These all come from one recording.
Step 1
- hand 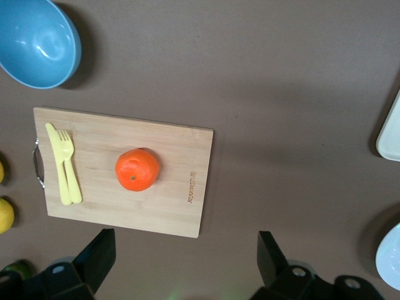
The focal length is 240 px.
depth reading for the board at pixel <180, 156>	45.4 centimeters
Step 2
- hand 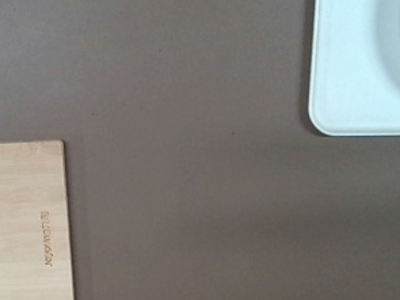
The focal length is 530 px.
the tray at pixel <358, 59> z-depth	64.9 centimeters
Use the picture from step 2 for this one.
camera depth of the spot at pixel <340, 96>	65.1 centimeters
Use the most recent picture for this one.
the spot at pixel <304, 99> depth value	64.9 centimeters
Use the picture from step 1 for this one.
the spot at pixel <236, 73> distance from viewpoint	40.8 centimeters
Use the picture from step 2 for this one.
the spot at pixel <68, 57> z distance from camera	60.5 centimeters
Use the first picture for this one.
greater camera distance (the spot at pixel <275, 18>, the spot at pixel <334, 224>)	the spot at pixel <334, 224>
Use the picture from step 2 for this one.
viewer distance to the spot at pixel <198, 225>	65.1 centimeters
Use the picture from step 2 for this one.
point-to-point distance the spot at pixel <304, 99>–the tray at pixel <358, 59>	7.5 centimeters
